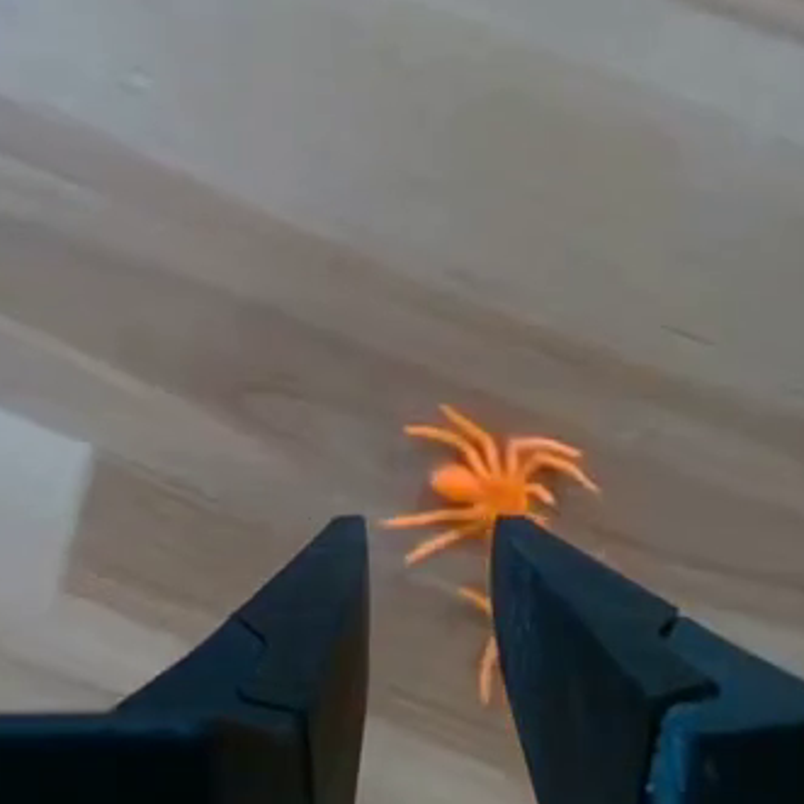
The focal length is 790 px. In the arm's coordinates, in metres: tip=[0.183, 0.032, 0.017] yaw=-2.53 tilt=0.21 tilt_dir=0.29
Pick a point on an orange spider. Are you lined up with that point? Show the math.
Orange spider: at (484, 482)
Going straight down, the gripper lands at: (464, 463)
Error right in the image: about 0.004 m
Error up in the image: about -0.004 m
Image right, in the arm's axes = (cos(yaw), sin(yaw)) = (cos(-2.53), sin(-2.53)) = (-0.819, -0.574)
Image up, in the arm's axes = (-sin(yaw), cos(yaw)) = (0.574, -0.819)
Move = error right * image right + error up * image up = 0.004 * (-0.819, -0.574) + (-0.004) * (0.574, -0.819) = (-0.006, 0.001) m
Goal = tip + move = (0.183, 0.032) + (-0.006, 0.001) = (0.177, 0.033) m
Distance to move = sqrt((-0.006)^2 + 0.001^2) = 0.006 m
Lined up (within 0.02 m)? 0.006 < 0.02, so yes
